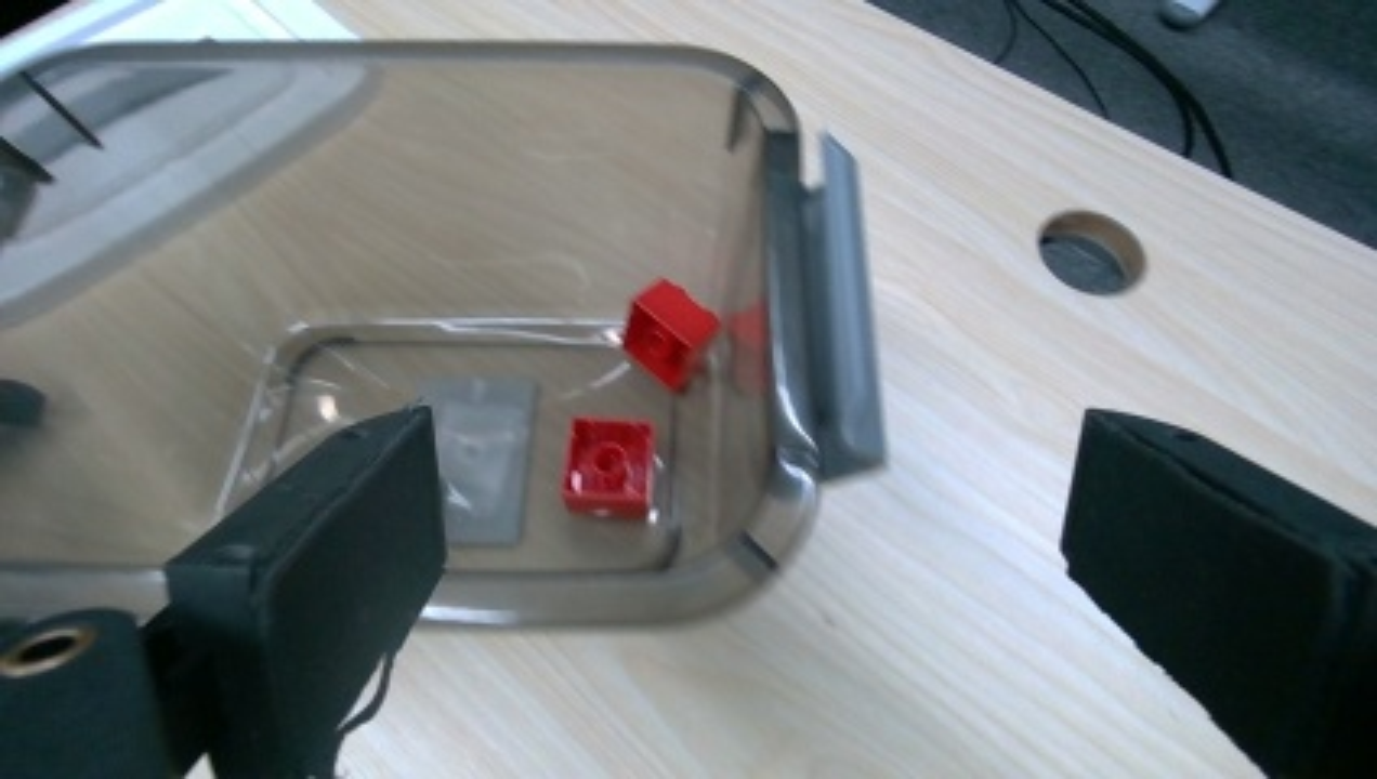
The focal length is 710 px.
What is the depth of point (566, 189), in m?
0.253
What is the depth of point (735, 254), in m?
0.238
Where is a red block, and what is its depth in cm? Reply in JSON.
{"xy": [608, 462], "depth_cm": 27.0}
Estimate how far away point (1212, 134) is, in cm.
123.1
